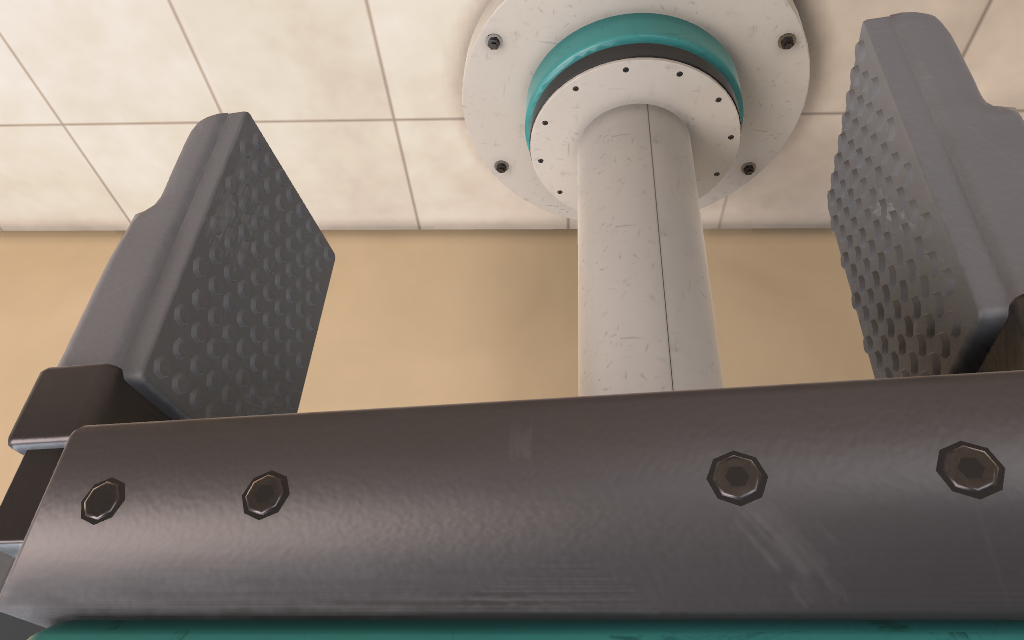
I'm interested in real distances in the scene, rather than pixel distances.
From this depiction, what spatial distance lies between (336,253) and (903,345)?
144.3 centimetres

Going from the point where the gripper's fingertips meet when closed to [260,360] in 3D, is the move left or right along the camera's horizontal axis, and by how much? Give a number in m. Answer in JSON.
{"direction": "left", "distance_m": 0.047}

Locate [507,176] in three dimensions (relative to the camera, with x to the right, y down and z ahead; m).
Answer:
(-0.008, -0.255, 1.308)

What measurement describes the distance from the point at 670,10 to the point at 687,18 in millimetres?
28

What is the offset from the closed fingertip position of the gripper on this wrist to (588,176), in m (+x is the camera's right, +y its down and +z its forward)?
(0.100, -0.172, 0.899)

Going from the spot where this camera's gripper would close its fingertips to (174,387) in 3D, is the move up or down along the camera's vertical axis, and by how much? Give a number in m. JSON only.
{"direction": "down", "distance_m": 0.037}

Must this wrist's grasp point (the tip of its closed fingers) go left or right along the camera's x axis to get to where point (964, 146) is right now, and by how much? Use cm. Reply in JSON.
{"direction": "right", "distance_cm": 4.6}

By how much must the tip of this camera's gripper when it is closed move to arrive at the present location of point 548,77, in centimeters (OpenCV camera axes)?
(4.6, -32.5, 94.4)

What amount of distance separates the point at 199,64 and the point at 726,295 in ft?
3.251

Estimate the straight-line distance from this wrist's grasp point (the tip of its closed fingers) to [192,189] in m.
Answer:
0.058

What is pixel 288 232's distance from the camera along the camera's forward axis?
133 millimetres

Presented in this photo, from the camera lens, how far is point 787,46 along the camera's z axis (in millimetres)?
1058

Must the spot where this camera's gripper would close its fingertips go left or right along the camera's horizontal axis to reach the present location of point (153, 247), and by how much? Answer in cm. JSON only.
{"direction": "left", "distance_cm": 5.8}

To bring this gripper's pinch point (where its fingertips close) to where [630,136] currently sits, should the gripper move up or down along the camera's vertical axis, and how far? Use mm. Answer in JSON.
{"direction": "up", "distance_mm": 225}

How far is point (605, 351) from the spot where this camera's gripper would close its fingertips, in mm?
719

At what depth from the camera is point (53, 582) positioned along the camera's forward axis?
2.73 inches

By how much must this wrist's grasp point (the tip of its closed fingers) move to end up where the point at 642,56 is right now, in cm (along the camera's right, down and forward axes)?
(17.0, -32.9, 87.0)

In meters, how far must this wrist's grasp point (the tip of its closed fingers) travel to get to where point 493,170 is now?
1.194

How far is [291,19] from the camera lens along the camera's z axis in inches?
44.37

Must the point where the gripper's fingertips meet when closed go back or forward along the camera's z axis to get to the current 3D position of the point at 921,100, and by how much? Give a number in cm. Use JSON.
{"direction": "back", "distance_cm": 3.6}
